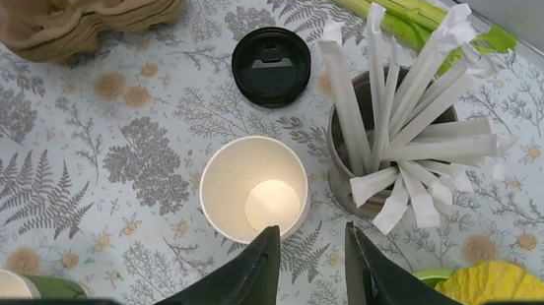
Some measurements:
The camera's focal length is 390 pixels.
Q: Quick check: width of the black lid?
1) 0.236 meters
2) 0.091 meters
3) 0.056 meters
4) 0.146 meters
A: 2
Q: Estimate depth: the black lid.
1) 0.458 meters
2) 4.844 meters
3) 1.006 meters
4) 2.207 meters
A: 1
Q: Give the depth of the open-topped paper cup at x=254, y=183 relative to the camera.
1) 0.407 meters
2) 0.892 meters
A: 1
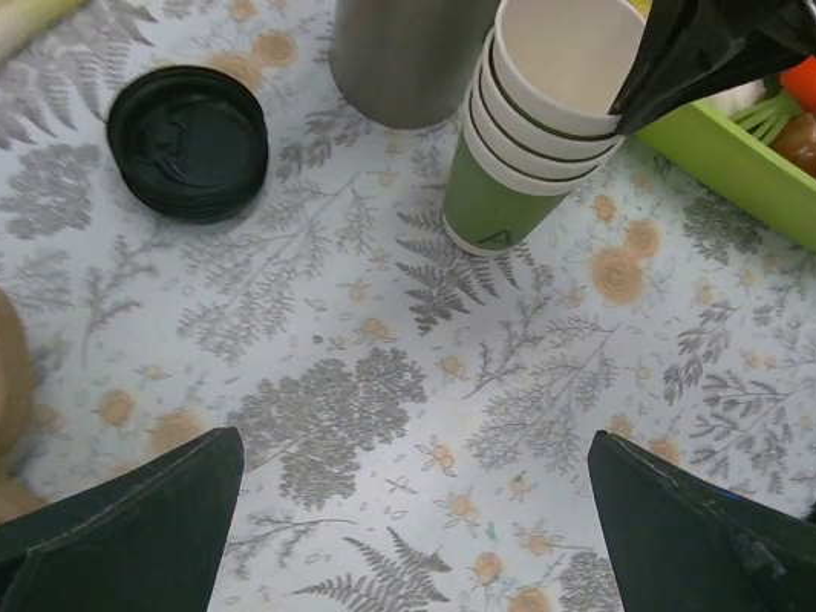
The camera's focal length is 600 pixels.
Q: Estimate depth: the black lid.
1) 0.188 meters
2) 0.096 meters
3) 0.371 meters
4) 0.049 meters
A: 3
